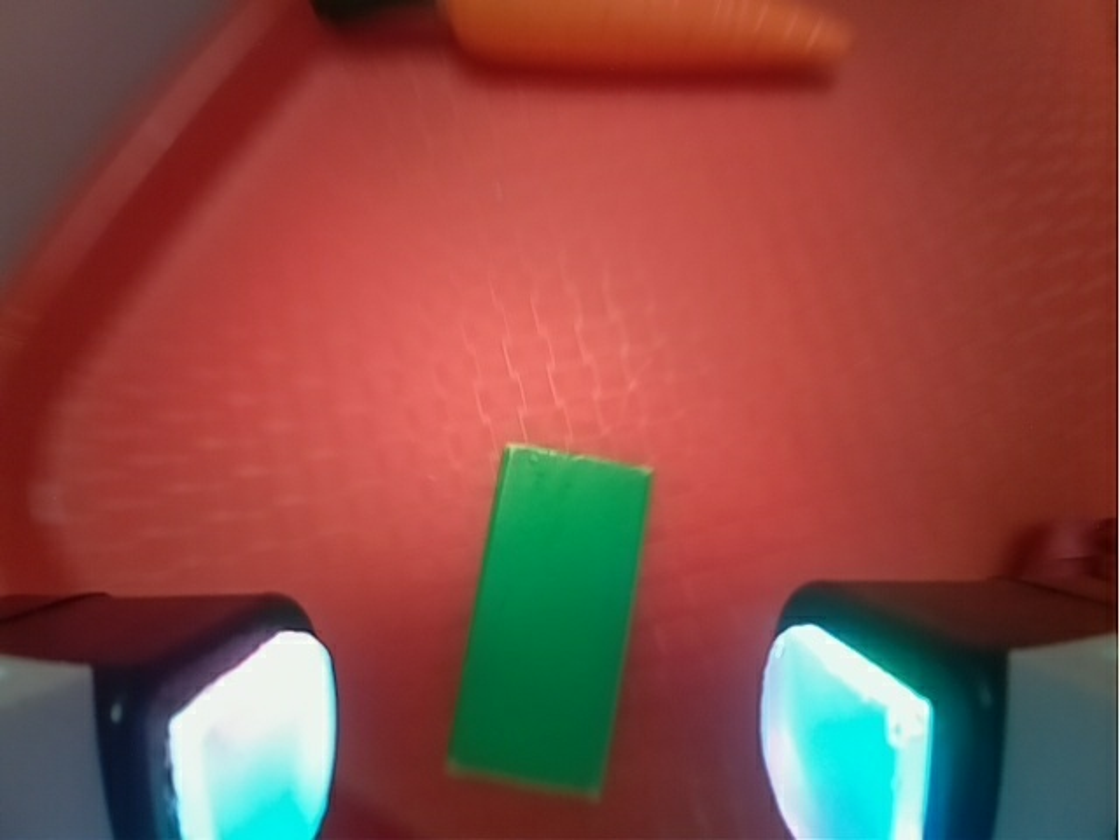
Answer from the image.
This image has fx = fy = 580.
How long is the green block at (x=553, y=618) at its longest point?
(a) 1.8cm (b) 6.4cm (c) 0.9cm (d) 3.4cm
b
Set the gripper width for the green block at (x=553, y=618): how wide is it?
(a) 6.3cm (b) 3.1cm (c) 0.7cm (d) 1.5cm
b
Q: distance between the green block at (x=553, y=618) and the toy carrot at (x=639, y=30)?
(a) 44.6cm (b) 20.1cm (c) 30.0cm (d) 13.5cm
d
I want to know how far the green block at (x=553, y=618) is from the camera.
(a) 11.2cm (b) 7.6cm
a
